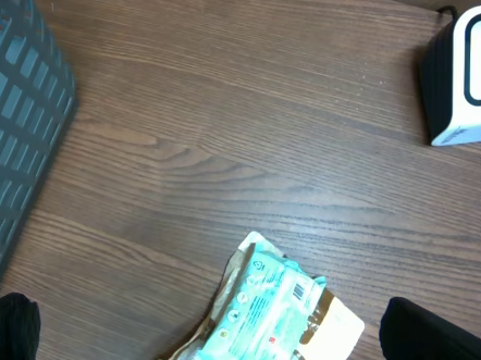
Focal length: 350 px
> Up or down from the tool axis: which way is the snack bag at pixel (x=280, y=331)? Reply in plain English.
It's down.
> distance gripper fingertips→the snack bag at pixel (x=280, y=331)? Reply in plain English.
Distance from the fingertips to the snack bag: 268mm.
